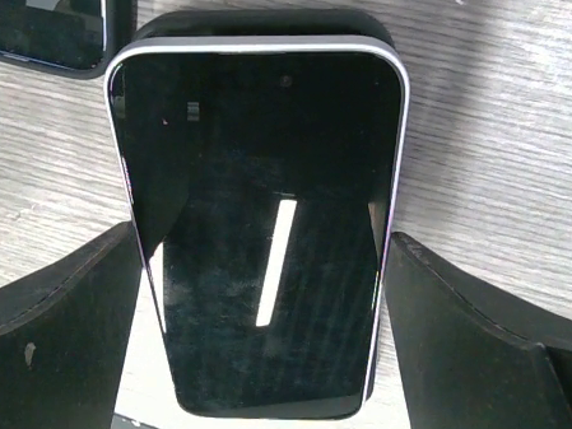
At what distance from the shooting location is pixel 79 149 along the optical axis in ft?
0.581

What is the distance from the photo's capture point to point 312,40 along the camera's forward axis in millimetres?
106

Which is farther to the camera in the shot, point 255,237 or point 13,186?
point 13,186

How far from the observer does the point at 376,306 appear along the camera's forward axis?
15.2 centimetres

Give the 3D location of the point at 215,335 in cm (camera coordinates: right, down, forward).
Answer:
(-2.2, 3.8, 16.1)

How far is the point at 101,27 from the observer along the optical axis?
0.137 m

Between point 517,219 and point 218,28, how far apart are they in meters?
0.105

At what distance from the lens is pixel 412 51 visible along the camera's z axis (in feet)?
0.435

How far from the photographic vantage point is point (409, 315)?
123 millimetres

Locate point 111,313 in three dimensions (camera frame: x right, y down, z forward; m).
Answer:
(-0.042, 0.024, 0.120)

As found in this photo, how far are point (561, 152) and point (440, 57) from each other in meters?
0.043

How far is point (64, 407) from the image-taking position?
0.095m

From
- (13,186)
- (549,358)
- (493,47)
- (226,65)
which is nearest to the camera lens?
(549,358)

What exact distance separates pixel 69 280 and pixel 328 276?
0.236 ft

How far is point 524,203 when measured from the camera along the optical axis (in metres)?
0.149

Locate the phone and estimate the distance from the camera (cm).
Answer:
(259,223), 13.4 cm

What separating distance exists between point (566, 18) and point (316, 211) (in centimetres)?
7.8

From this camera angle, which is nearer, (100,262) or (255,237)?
(100,262)
